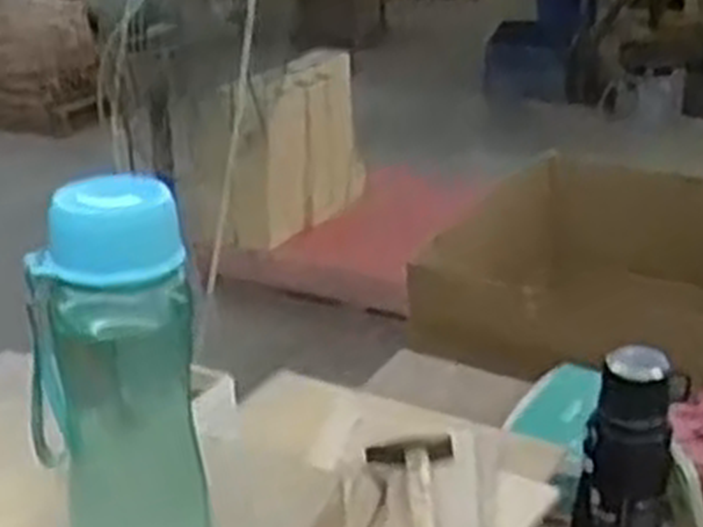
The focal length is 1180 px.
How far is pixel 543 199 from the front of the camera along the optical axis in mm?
2048

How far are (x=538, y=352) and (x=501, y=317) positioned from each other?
0.07 metres

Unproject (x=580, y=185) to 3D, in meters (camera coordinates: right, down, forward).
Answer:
(0.386, -0.132, 2.010)

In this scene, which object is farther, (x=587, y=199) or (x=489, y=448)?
(x=587, y=199)

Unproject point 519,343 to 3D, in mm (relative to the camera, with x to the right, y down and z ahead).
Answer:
(231, 110, 1631)

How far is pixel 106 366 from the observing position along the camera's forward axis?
0.57 metres

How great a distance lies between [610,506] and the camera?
114.2 cm

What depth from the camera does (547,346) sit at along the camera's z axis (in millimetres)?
1613

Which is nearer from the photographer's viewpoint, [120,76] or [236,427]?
[236,427]

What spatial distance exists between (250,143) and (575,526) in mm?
1127

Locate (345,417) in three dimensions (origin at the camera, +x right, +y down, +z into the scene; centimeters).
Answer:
(-0.6, 14.2, 108.7)

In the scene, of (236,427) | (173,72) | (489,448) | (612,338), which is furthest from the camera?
(173,72)

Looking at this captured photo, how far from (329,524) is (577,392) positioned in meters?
0.71

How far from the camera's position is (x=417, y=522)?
92.0 centimetres

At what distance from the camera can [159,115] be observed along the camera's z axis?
6.574 ft

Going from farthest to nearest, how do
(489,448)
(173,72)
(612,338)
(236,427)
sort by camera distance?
(173,72) → (612,338) → (489,448) → (236,427)

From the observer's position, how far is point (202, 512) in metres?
0.66

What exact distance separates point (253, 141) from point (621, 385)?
112.7cm

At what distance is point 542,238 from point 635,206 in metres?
0.18

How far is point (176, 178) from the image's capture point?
207.3cm

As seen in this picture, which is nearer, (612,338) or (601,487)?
(601,487)

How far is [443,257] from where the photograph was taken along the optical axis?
5.797 feet

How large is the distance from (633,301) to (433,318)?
0.940 feet
